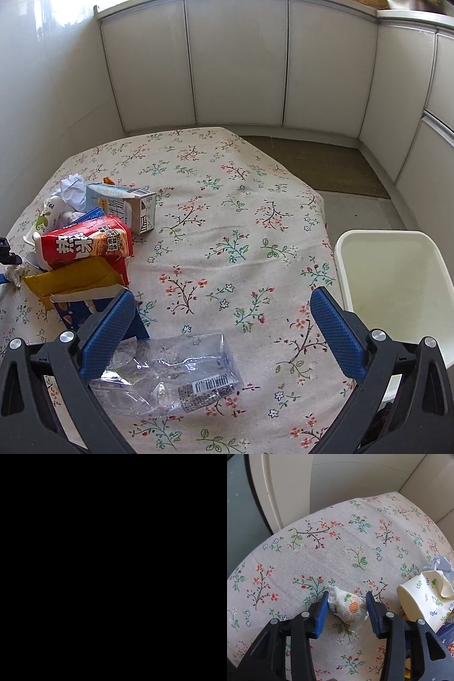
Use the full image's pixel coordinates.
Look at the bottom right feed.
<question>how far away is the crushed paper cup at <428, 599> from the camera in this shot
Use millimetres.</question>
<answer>It's about 95 mm away.</answer>
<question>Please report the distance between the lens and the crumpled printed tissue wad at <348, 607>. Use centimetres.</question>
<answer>Approximately 10.2 cm.</answer>
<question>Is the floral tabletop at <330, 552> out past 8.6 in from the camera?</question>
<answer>No</answer>
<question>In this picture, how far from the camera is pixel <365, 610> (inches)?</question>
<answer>Close to 4.1 in.</answer>
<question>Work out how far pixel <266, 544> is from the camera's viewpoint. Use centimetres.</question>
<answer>Looks like 12.8 cm.</answer>
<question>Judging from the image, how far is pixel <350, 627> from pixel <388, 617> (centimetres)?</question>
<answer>Roughly 5.7 cm.</answer>
